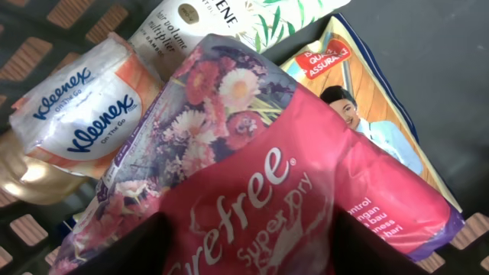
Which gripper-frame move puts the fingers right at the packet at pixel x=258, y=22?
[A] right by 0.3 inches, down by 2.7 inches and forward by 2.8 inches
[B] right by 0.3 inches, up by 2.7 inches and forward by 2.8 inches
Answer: [B] right by 0.3 inches, up by 2.7 inches and forward by 2.8 inches
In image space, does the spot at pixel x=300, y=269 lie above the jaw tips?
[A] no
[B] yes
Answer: [A] no
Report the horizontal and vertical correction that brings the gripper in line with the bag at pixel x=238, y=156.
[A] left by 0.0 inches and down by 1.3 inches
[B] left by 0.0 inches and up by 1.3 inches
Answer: [B] left by 0.0 inches and up by 1.3 inches
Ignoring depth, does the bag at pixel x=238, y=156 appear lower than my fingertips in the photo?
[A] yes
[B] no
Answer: [B] no
